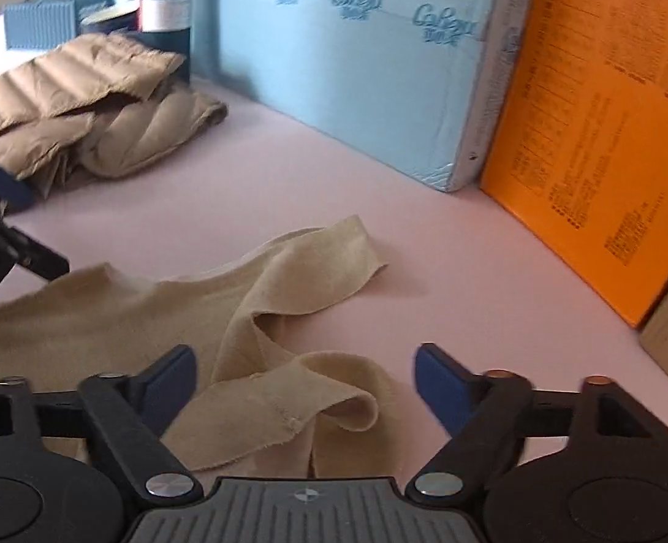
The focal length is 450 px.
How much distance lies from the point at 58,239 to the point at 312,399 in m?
0.215

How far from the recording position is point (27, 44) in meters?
0.640

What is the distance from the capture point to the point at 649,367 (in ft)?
0.842

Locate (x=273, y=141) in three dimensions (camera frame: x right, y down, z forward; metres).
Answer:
(-0.057, -0.123, 0.421)

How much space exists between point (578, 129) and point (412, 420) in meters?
0.242

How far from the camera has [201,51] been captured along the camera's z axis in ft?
1.717

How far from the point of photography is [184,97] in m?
0.419

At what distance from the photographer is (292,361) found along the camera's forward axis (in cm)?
21.1

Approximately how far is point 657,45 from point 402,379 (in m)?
0.267

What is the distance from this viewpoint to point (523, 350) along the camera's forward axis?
0.851ft

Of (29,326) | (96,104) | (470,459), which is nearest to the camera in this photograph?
(470,459)

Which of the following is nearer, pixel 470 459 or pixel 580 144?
pixel 470 459

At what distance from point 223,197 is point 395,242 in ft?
0.438

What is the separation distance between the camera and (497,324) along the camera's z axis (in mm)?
275

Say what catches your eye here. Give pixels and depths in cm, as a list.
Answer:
- flat orange box (630, 109): 25.1 cm
- crumpled beige knit garment (84, 323): 22.1 cm

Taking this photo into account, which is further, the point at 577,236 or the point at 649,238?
the point at 577,236

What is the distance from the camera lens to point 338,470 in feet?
0.612

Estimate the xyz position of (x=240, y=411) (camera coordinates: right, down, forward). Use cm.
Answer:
(-4.0, 6.1, 19.0)
